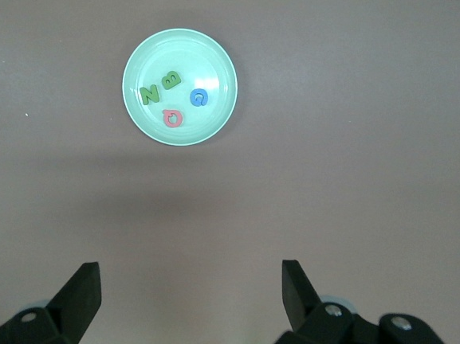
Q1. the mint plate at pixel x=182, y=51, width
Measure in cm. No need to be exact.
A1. 20 centimetres

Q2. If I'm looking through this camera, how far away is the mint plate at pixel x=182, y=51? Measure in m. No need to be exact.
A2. 0.54 metres

